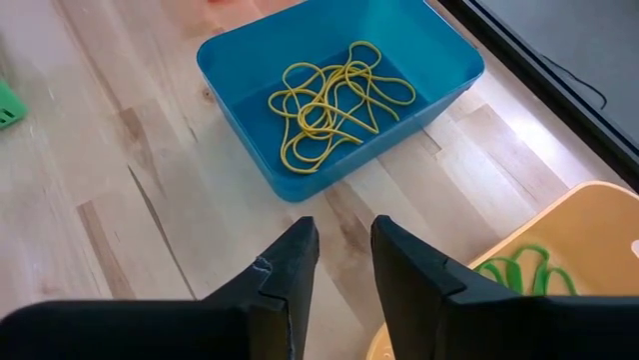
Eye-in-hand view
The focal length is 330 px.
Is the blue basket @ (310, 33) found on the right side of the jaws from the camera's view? No.
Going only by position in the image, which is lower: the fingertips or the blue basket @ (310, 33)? The fingertips.
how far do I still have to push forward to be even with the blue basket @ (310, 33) 20.9 cm.
